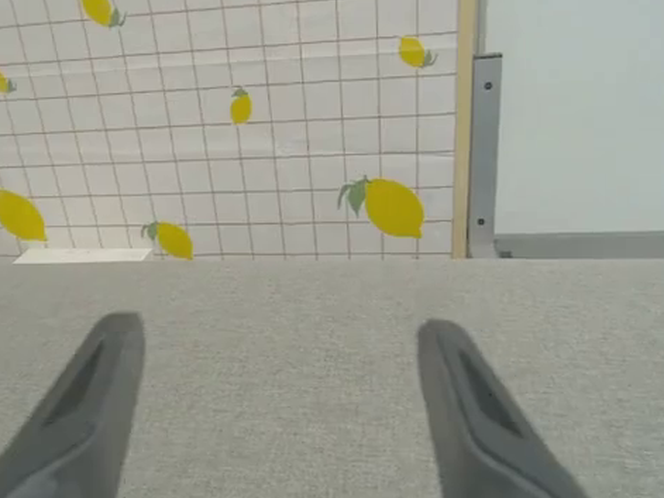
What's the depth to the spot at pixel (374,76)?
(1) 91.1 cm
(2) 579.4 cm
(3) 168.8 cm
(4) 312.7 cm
(1)

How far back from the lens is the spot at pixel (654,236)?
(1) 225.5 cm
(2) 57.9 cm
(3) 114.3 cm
(3)

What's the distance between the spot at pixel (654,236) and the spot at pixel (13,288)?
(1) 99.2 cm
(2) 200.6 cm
(1)

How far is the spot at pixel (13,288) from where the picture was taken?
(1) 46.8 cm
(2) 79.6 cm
(1)

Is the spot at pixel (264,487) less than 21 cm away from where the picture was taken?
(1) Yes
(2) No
(2)

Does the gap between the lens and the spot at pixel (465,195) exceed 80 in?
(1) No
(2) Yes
(1)

